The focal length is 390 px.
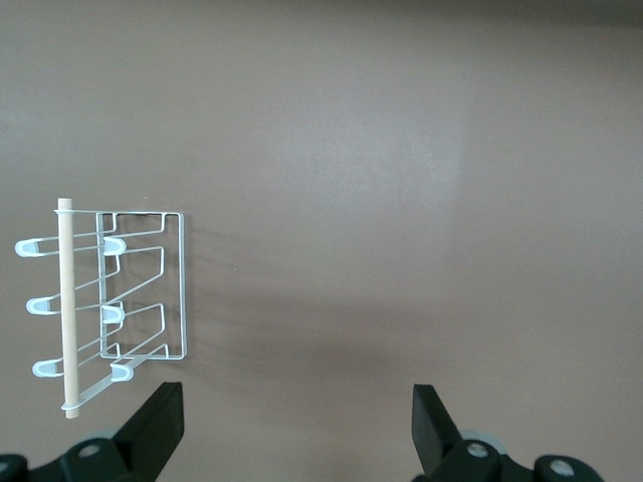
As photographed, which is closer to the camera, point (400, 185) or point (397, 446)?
point (400, 185)

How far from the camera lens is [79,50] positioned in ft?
1.89

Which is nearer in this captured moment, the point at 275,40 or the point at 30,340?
the point at 275,40

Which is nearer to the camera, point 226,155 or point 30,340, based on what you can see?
point 226,155

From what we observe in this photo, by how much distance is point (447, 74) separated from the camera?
0.55 m

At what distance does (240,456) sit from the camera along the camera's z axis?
62.4 cm

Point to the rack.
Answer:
[121, 302]

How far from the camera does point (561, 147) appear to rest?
1.825ft

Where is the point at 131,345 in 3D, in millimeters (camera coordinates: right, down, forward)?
(-307, 160, 614)

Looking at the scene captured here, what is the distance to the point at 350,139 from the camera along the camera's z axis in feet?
1.87

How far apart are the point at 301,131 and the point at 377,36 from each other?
0.562 ft

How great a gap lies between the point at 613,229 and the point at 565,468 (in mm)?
598

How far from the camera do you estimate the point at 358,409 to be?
0.61 m

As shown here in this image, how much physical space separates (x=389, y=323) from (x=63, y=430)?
561 mm

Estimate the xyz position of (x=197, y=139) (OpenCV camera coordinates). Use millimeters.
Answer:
(-190, -159, 580)

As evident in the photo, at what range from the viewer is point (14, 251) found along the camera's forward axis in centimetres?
60.9

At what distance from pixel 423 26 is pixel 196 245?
1.513 ft

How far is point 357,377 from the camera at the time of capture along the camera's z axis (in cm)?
60.3
